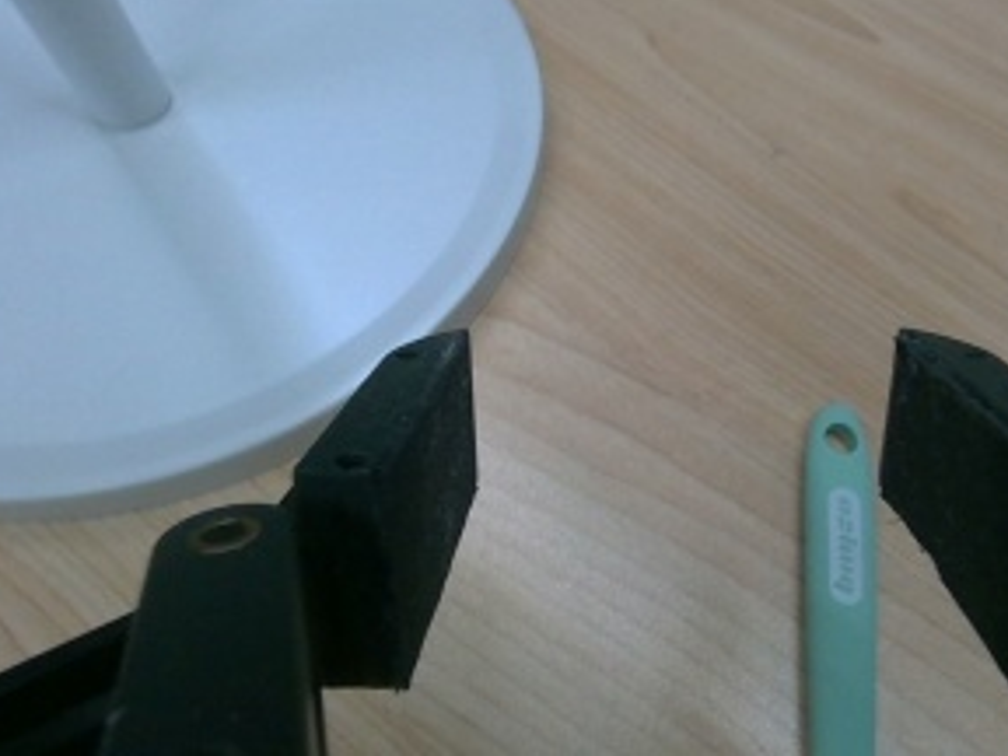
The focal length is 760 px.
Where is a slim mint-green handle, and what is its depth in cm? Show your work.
Pixel: (838, 600)
Edges: (803, 579), (876, 579)
Apparent span = 876 - 803 = 73 px
Real span ≈ 1.5 cm
Distance = focal length × real span / apparent span = 760 × 1.5 / 73 = 15.6 cm
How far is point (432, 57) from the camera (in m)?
0.211
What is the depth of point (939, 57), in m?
0.243
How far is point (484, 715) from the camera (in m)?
0.144
